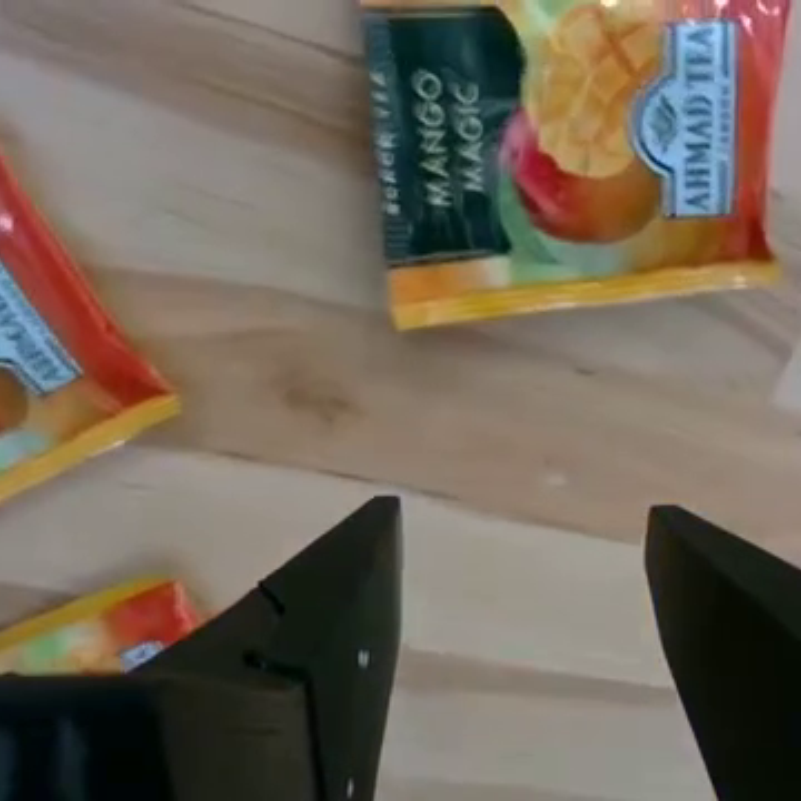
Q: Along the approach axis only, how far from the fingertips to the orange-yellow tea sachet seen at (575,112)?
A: 40 millimetres.
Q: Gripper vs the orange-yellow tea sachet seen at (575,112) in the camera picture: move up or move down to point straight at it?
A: Up.
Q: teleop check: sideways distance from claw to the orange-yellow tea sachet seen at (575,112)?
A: Right: 8 millimetres.
